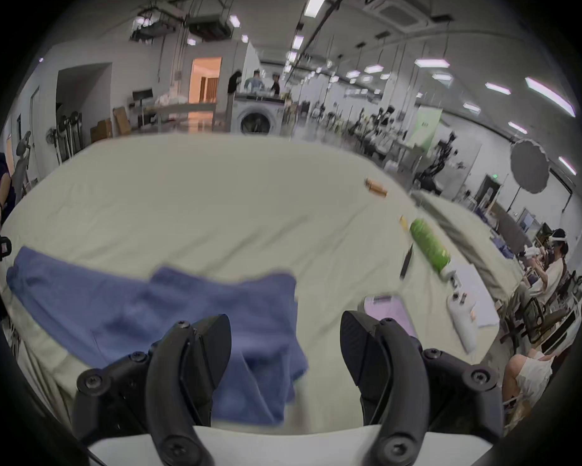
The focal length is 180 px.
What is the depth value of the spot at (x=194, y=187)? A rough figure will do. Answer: 388 mm
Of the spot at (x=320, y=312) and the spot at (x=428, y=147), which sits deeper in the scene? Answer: The spot at (x=428, y=147)
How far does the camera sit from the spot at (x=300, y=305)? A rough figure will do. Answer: 226 mm
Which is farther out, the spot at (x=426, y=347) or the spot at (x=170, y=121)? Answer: The spot at (x=170, y=121)
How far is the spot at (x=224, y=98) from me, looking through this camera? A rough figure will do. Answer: 4900 mm
